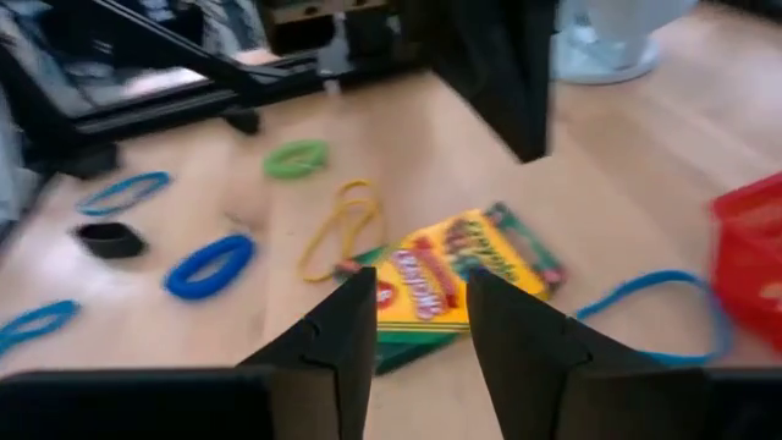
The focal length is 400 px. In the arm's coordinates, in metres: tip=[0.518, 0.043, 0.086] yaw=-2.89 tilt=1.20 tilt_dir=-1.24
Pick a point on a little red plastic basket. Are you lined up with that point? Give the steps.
Little red plastic basket: pixel (748, 209)
Spot straight below the gripper: (458, 423)
Gap right in the image ≈ 0.133 m
Gap up in the image ≈ 0.058 m
Image right, in the arm's axes = (cos(yaw), sin(yaw)) = (cos(-2.89), sin(-2.89)) = (-0.969, -0.249)
Image up, in the arm's axes = (-sin(yaw), cos(yaw)) = (0.249, -0.969)
Move = gap right · image right + gap up · image up = 0.133 · (-0.969, -0.249) + 0.058 · (0.249, -0.969) = (-0.114, -0.089) m
Target = tip + move = (0.518, 0.043) + (-0.114, -0.089) = (0.404, -0.046) m
Distance to move = √((-0.114)² + (-0.089)²) = 0.145 m
Lined up (within 0.02 m)? 0.145 ≥ 0.02, so no
